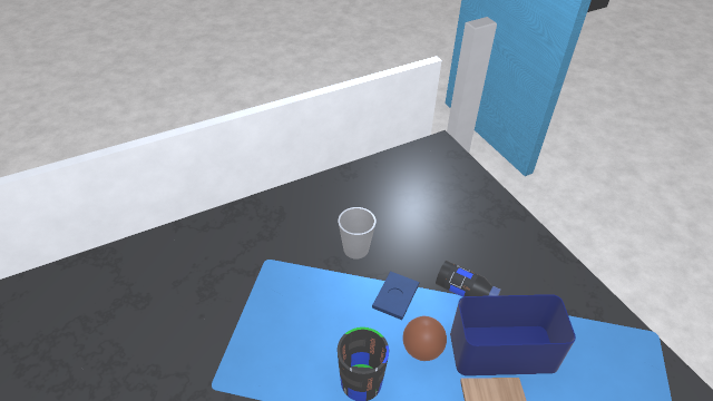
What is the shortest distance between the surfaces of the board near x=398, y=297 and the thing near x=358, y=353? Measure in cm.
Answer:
9.4
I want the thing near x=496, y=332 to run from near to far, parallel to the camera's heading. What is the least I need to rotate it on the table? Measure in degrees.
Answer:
87
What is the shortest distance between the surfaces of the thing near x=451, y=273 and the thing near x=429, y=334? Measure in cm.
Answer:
8.1
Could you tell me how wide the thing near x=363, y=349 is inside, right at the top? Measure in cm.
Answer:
6.4
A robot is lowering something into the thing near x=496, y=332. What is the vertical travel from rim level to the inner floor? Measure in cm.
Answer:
8.6
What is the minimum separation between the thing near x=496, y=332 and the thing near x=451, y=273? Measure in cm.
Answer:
2.8
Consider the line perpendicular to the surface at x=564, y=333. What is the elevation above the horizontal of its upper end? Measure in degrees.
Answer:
0
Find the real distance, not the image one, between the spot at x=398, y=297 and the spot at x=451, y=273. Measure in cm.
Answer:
9.8
